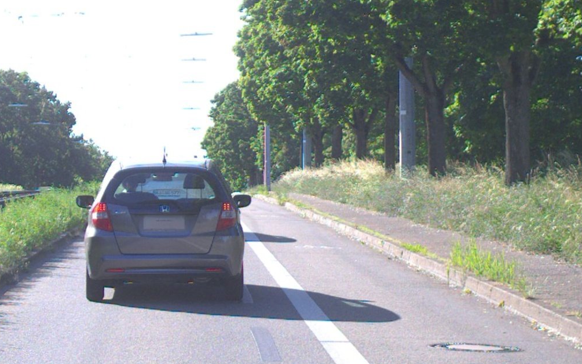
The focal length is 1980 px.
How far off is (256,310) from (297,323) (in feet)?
4.70

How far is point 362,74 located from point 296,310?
140 ft

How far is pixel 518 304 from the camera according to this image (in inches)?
828

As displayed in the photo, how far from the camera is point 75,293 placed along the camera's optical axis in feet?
71.0

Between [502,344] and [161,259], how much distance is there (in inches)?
172

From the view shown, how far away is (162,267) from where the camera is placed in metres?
19.7

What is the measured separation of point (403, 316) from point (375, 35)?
42426mm

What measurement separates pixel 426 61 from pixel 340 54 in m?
3.33

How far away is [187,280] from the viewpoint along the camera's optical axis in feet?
64.8

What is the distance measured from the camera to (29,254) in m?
24.9

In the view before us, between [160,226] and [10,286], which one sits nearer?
[160,226]

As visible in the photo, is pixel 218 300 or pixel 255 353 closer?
pixel 255 353

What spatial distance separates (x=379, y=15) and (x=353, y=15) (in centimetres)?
64

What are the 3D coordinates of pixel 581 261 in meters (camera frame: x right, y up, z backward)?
(3.72, -1.01, -25.62)

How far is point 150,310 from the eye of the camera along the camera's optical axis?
1926cm

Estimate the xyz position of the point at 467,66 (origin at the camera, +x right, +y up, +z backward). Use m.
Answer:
(4.57, 2.97, -51.67)

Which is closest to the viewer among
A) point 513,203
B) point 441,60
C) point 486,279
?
point 486,279

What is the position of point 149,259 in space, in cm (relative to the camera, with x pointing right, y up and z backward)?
(-141, -76, -1966)

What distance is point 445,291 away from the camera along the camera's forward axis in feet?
75.2

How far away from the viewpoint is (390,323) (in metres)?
18.2

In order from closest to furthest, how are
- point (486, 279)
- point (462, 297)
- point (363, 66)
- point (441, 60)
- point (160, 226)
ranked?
point (160, 226) < point (462, 297) < point (486, 279) < point (441, 60) < point (363, 66)

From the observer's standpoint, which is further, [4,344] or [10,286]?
[10,286]

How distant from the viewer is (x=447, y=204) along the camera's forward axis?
4133cm
